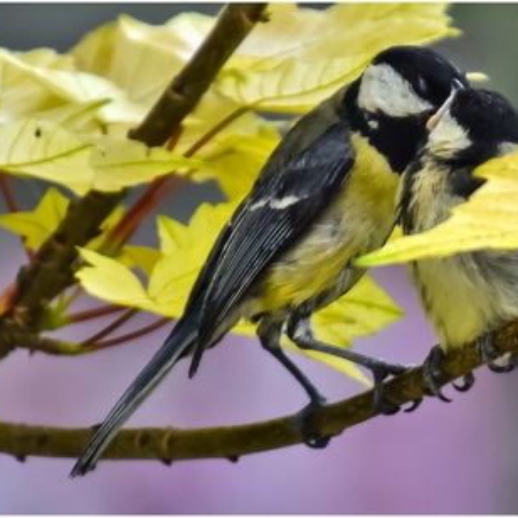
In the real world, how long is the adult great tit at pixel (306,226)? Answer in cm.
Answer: 14.2
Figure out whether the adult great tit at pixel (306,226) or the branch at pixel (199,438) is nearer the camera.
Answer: branch
